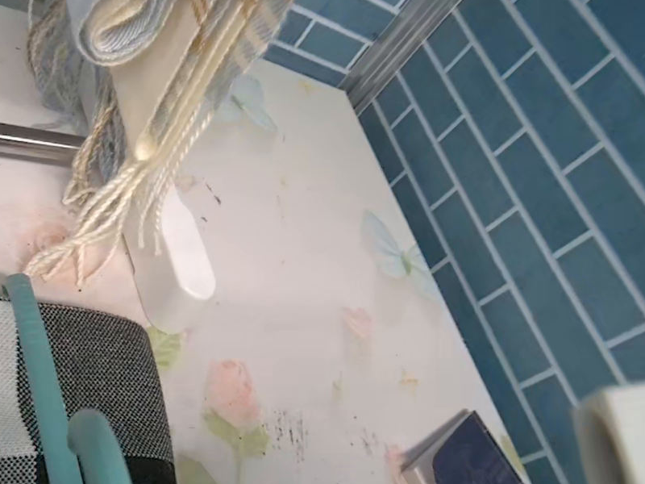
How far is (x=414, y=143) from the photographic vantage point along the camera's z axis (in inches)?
30.31

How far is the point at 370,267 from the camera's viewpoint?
586 millimetres

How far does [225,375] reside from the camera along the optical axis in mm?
368

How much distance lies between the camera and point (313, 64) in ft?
2.57

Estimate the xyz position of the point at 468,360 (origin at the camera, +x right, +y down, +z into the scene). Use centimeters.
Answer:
(14.0, 11.8, 61.5)

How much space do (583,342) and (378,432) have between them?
0.827 ft

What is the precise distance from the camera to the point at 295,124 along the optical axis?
25.80 inches

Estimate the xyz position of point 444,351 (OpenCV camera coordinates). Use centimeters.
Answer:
(11.4, 10.6, 59.5)

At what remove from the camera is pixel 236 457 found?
0.33m

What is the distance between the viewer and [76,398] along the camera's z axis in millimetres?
262

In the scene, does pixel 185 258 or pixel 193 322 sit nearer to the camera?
pixel 185 258

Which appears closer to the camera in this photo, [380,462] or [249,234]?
[380,462]

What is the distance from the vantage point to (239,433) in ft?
1.14

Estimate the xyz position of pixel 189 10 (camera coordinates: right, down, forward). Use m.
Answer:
(-0.061, -0.096, 0.253)

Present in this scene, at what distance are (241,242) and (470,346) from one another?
32.8 centimetres

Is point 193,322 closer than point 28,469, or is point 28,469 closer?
point 28,469

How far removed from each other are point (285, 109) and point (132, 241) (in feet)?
1.10

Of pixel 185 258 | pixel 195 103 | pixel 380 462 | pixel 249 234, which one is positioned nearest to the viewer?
pixel 195 103

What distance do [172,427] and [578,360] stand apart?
434mm

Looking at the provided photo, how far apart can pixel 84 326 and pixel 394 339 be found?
324 millimetres

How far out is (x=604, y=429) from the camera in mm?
135

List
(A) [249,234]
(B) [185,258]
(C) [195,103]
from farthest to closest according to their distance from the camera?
(A) [249,234], (B) [185,258], (C) [195,103]

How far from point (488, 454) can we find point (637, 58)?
361 mm
